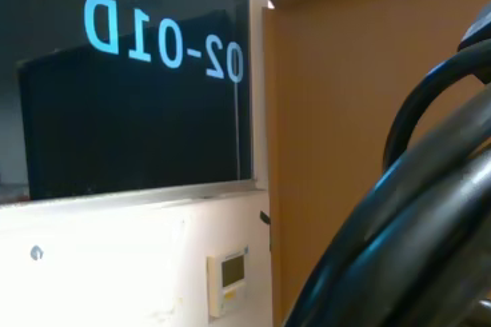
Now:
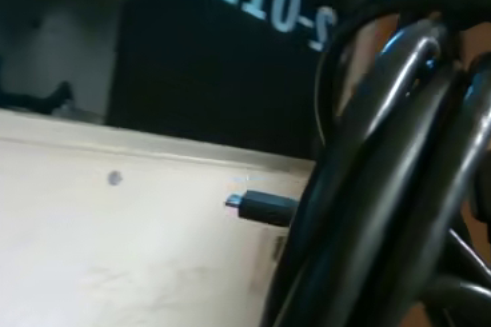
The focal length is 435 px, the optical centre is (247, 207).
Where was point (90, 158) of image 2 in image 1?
[7, 238]
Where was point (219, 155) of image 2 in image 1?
[144, 200]
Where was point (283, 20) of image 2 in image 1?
[172, 57]
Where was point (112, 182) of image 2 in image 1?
[37, 257]
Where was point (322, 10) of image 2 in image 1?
[208, 39]
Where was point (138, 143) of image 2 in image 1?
[56, 210]
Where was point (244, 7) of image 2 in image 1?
[130, 54]
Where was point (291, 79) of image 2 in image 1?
[198, 109]
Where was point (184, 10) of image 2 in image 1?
[71, 70]
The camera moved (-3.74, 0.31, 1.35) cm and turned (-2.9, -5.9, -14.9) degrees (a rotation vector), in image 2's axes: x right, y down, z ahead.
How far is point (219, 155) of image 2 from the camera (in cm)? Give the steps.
Match in image 1: (144, 200)
Lens distortion: small
Without the rotation = (144, 200) rotated by (2.9, 5.9, 14.9) degrees = (198, 158)
Parallax in x = 198 - 219 = -21 px
Pixels from centre = 198 - 247 = -49 px
Depth = (focal length · move right - pixels from centre · move ahead) / parallax = (435 · (-3.74) - (-49) · 1.35) / (-21) = (-1626.9 - (-66.15)) / (-21) = -1560.75 / (-21) = 74.3 cm
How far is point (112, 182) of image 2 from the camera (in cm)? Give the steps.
Match in image 1: (37, 257)
Lens distortion: small
Without the rotation = (37, 257) rotated by (2.9, 5.9, 14.9) degrees = (87, 186)
Parallax in x = 87 - 112 = -25 px
Pixels from centre = 87 - 247 = -160 px
Depth = (focal length · move right - pixels from centre · move ahead) / parallax = (435 · (-3.74) - (-160) · 1.35) / (-25) = (-1626.9 - (-216)) / (-25) = -1410.9 / (-25) = 56.4 cm
